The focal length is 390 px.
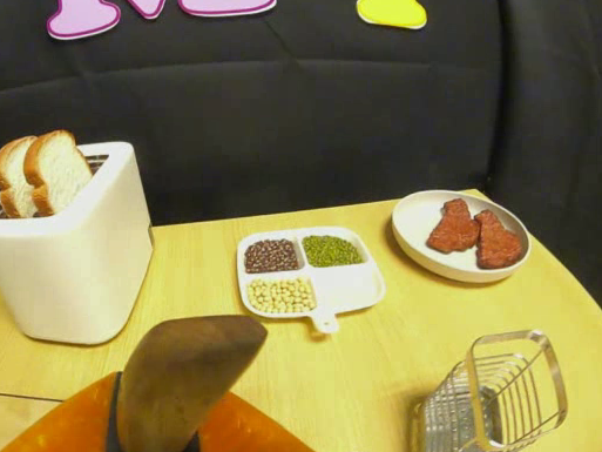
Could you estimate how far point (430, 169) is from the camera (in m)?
0.805

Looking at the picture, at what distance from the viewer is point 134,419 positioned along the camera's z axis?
3.09 inches

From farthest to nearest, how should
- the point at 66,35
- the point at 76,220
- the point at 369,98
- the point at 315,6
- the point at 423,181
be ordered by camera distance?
1. the point at 423,181
2. the point at 369,98
3. the point at 315,6
4. the point at 66,35
5. the point at 76,220

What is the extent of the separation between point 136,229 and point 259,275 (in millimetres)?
155

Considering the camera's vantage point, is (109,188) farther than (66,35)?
No

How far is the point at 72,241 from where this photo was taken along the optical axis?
0.850 ft

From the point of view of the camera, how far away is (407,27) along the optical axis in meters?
0.616

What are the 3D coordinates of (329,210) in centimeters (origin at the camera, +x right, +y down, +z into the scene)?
(4.5, -2.6, 59.2)

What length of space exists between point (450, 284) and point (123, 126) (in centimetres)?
53.3

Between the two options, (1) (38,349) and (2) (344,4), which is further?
(2) (344,4)

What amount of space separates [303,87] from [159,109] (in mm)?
245

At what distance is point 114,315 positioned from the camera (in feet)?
1.073

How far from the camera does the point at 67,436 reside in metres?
0.076

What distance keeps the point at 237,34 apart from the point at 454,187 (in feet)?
2.075

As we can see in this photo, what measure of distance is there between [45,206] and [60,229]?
36 millimetres

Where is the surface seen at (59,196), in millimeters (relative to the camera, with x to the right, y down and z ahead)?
(-203, -28, 270)

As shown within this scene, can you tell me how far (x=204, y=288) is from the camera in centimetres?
42.0

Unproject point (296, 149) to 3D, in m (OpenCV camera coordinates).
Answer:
(-0.004, -0.149, 0.653)

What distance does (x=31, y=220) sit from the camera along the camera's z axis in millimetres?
244

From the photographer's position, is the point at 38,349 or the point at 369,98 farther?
the point at 369,98

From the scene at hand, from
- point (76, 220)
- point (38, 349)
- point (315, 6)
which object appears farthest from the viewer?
point (315, 6)

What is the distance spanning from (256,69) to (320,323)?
0.434 m

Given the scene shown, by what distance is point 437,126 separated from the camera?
755 mm
